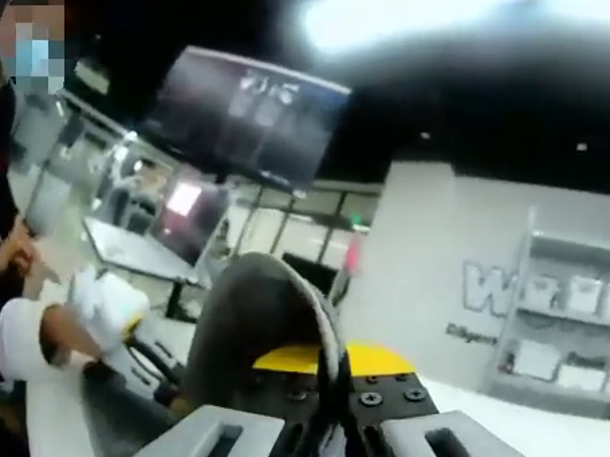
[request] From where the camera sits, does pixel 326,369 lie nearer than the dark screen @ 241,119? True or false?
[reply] true
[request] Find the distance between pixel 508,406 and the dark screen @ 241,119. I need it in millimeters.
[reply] 1279
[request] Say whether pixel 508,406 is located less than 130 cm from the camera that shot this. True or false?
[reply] true
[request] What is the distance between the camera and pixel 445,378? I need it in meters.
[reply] 2.209
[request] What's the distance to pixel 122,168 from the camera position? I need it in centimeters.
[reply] 450.9
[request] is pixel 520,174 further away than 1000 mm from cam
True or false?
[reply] true
